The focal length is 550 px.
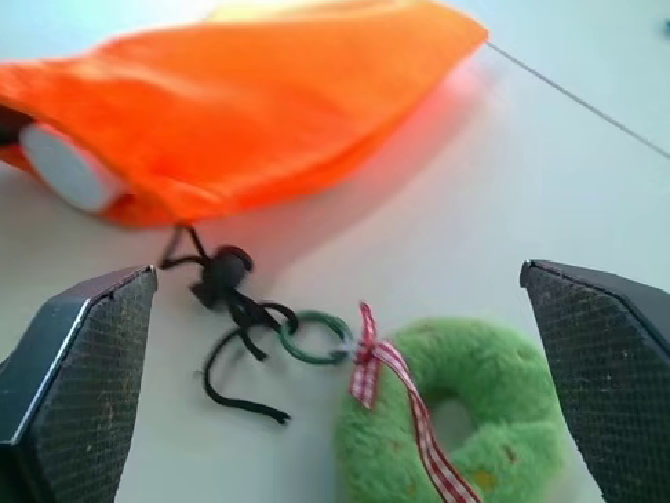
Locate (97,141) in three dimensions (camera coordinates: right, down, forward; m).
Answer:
(-0.077, -0.036, 0.172)

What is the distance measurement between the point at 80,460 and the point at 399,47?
219 mm

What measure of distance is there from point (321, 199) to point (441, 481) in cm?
11.2

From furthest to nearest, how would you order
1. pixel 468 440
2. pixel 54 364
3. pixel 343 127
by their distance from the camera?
pixel 343 127 > pixel 468 440 > pixel 54 364

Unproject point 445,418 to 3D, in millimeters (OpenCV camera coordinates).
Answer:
(32, 48, 158)

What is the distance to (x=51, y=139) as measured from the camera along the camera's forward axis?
0.173m

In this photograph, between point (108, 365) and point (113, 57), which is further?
point (113, 57)

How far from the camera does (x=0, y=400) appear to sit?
5.8cm

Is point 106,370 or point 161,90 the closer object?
point 106,370

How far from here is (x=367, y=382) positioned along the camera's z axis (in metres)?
0.154

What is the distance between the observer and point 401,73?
0.771 feet

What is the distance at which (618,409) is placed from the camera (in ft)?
0.251

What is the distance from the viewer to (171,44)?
0.198m

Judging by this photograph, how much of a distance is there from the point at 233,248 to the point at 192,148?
3.7 centimetres

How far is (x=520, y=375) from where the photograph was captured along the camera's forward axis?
15.8 cm

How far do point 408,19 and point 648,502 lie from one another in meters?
0.229

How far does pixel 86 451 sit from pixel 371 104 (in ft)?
0.591

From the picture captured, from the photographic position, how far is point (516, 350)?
162 mm

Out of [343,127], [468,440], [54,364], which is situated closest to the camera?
[54,364]

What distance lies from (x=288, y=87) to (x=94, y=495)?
0.543ft

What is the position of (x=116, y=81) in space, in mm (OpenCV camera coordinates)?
(-74, -58, 180)

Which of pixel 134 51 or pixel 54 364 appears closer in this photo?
pixel 54 364

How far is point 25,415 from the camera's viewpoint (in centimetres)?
5.6
